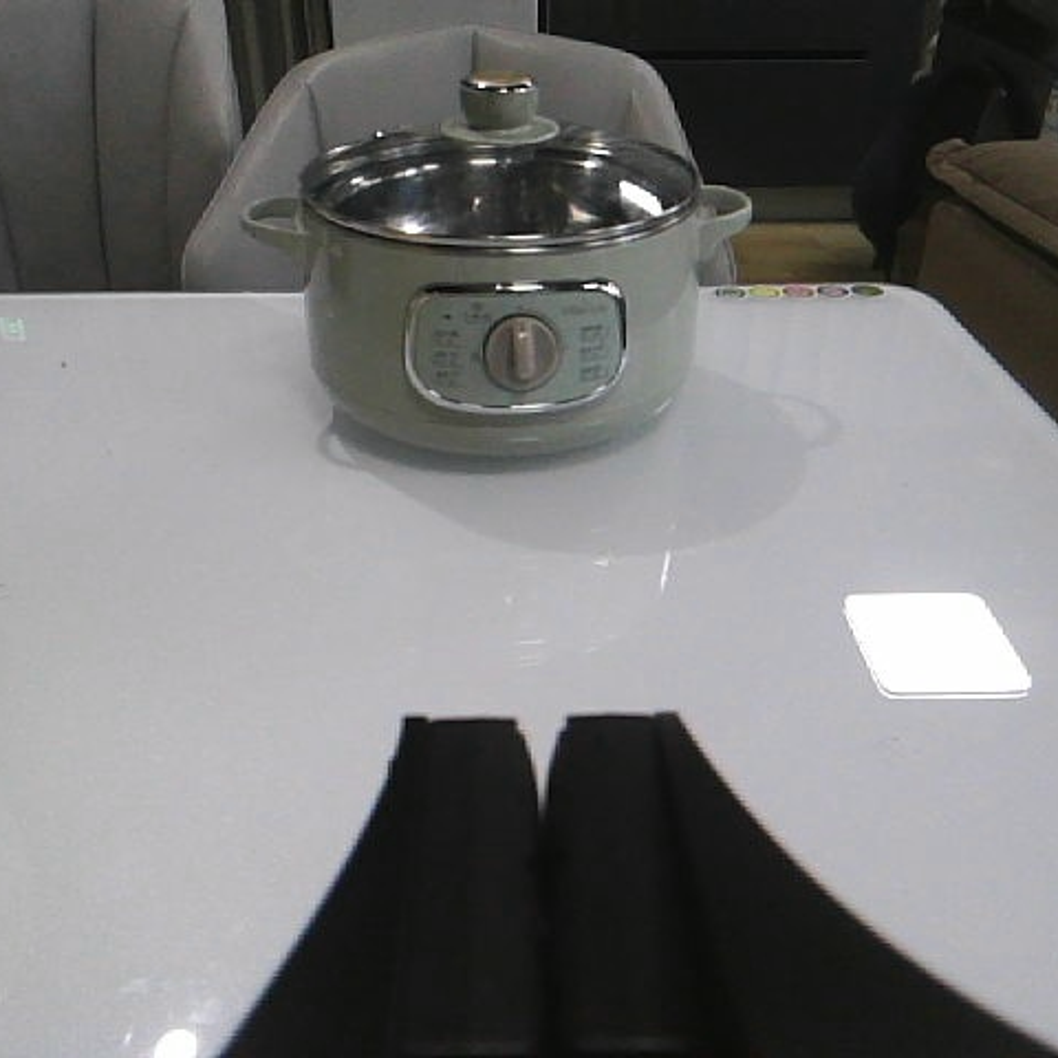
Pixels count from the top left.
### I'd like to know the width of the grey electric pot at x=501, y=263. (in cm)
Roughly 25.7 cm.

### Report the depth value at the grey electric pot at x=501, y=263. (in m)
Roughly 0.563 m.

